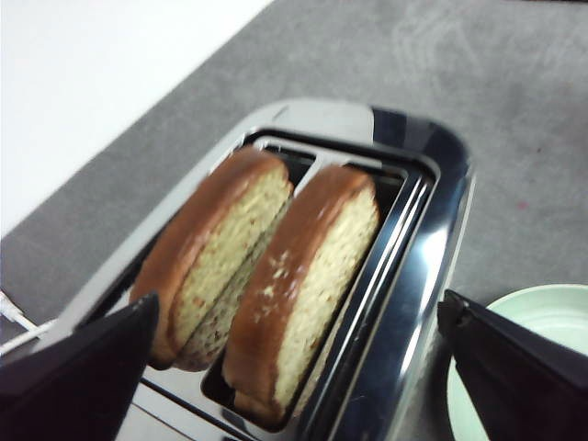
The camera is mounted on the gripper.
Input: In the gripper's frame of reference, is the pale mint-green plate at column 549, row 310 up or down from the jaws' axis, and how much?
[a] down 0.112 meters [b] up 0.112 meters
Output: a
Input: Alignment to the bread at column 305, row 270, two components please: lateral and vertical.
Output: right 0.002 meters, up 0.006 meters
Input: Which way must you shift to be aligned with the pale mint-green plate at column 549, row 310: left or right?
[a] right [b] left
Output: a
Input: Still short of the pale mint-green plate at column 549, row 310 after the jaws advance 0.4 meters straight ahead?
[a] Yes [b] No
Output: b
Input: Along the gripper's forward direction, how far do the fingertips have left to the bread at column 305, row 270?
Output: 0.012 meters
